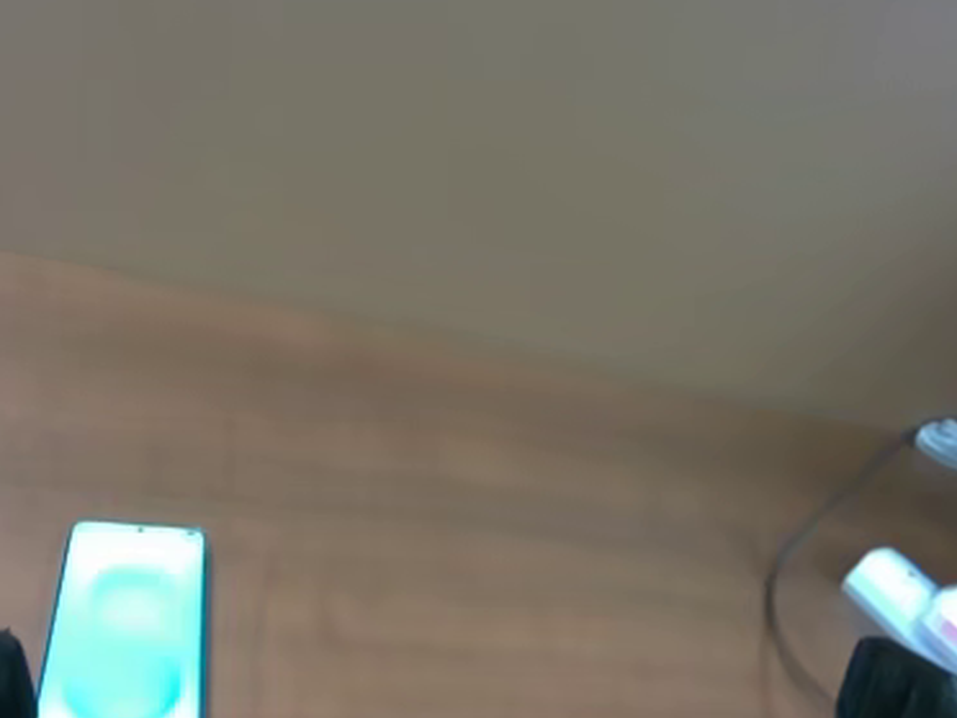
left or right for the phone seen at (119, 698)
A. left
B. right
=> A. left
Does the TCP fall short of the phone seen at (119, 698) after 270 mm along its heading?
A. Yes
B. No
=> B. No
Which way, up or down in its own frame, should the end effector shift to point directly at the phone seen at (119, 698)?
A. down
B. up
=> A. down
